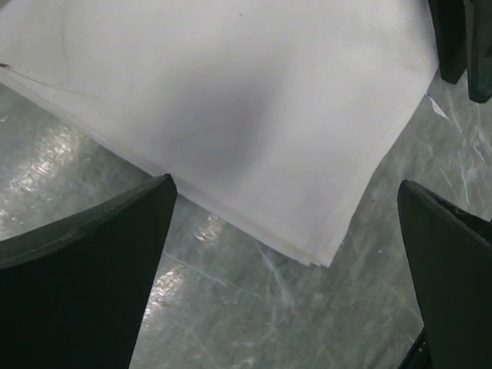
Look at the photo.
The gripper's remaining advance to be level with the cloth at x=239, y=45 is 13.5 cm.
The horizontal offset in the image from the tool tip to the cloth is 3.6 cm left.
